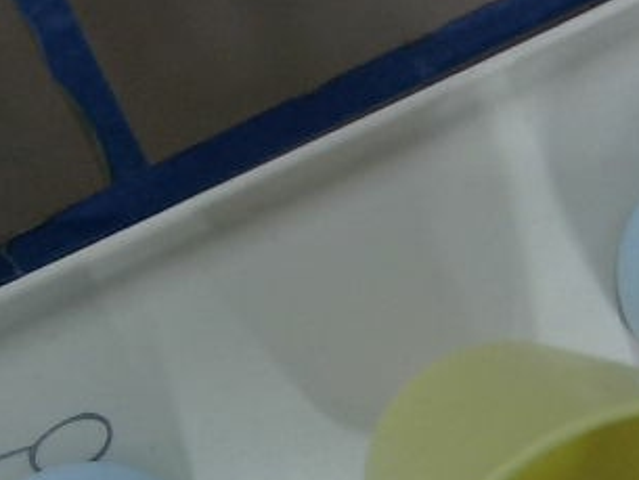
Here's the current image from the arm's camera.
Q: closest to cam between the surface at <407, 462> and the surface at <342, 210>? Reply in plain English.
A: It's the surface at <407, 462>.
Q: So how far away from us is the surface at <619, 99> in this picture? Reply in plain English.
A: The camera is 23.4 cm from the surface at <619, 99>.
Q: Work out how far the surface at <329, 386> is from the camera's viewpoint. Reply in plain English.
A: Roughly 23.1 cm from the viewpoint.
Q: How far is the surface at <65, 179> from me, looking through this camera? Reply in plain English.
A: Its depth is about 21.3 cm.
